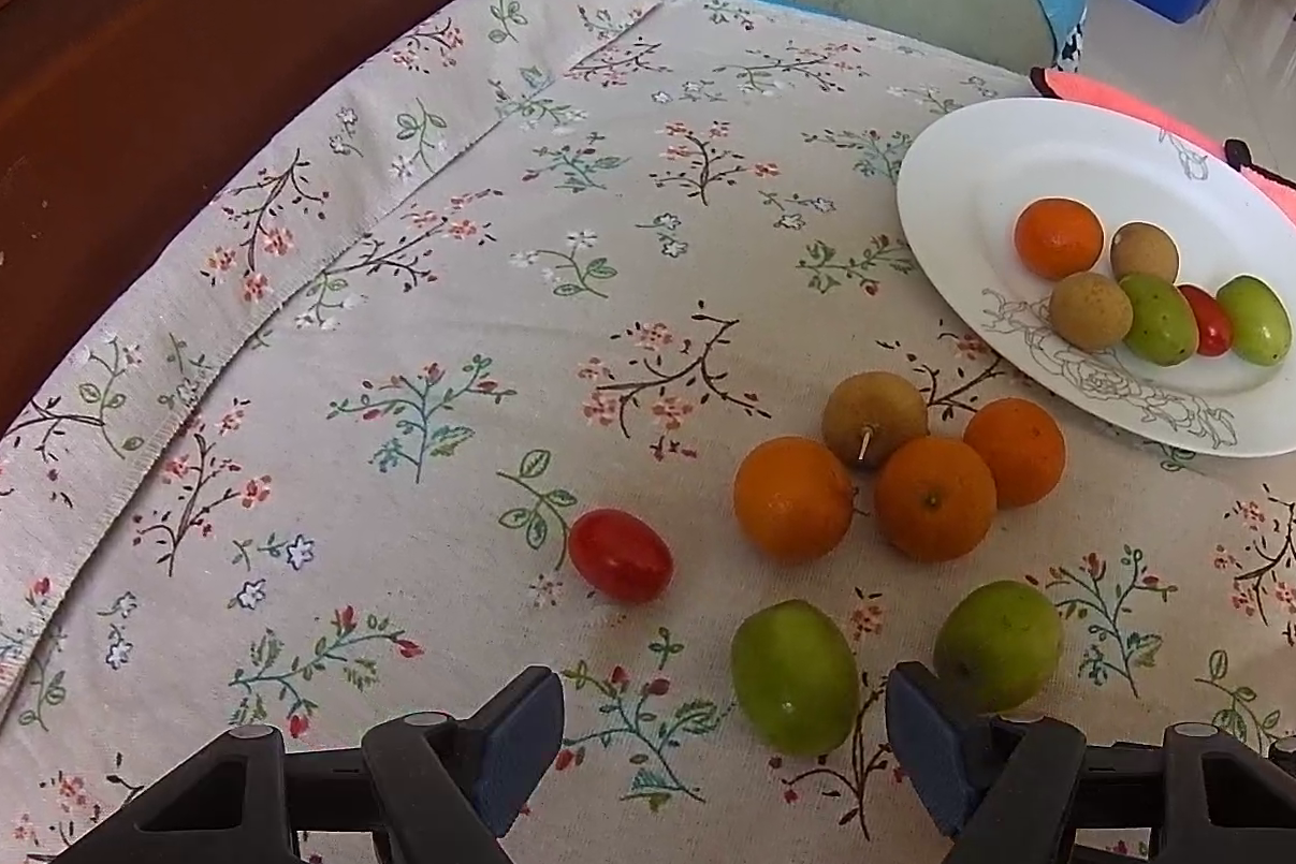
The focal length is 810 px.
1. Numbering the items starting from the image's left edge, which gets number 1, the small red fruit seen at (1210, 320) or the orange fruit seen at (792, 495)?
the orange fruit
2. Does nudging the small red fruit seen at (1210, 320) toward the left edge of the picture mean closing in on the orange fruit seen at (792, 495) sideways?
yes
3. If a horizontal line sweeps down the photo from its top edge, which would it touch first, the orange fruit seen at (792, 495) or the small red fruit seen at (1210, 320)?
the small red fruit
